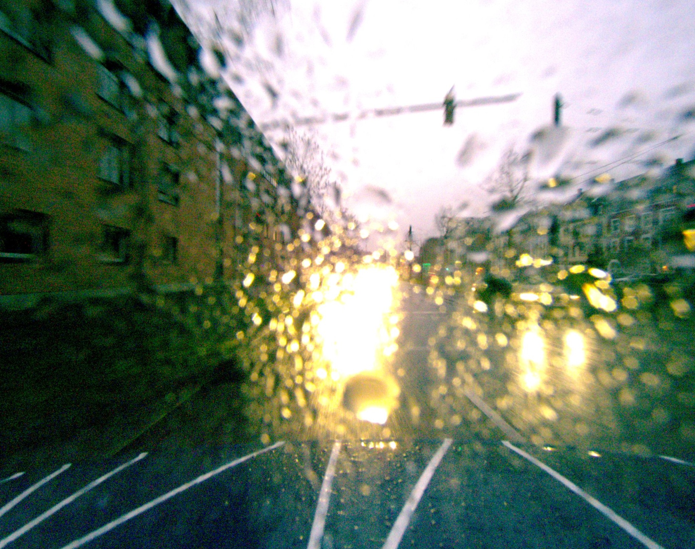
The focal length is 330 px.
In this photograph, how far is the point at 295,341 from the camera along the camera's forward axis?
7.71 m

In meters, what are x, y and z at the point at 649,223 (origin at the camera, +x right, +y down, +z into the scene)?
(42.27, -7.13, 46.82)

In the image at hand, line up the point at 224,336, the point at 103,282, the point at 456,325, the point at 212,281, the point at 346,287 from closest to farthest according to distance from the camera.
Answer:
1. the point at 224,336
2. the point at 456,325
3. the point at 103,282
4. the point at 346,287
5. the point at 212,281

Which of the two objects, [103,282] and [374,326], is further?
[103,282]

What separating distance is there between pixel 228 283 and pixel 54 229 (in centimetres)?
1430

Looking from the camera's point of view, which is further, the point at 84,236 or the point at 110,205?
the point at 110,205

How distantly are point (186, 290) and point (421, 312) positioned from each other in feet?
45.1

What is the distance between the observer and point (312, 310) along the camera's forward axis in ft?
44.6

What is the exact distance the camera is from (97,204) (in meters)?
12.2

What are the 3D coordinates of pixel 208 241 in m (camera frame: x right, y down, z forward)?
(-9.22, -2.19, 21.24)

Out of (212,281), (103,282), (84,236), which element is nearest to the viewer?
(84,236)

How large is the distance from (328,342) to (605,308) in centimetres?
985

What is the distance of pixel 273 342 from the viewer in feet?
25.5

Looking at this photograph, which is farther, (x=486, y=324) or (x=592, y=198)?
(x=592, y=198)

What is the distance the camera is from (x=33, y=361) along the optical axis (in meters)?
5.15

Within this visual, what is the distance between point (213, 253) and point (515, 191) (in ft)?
61.6

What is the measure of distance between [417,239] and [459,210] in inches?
538

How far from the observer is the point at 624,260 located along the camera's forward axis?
167 ft

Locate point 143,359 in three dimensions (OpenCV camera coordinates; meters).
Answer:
(-3.21, 1.33, 5.01)

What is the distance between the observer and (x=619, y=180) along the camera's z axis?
196 feet

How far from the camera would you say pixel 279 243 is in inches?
1569

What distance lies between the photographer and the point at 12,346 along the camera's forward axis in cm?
592

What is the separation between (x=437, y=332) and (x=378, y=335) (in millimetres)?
1561
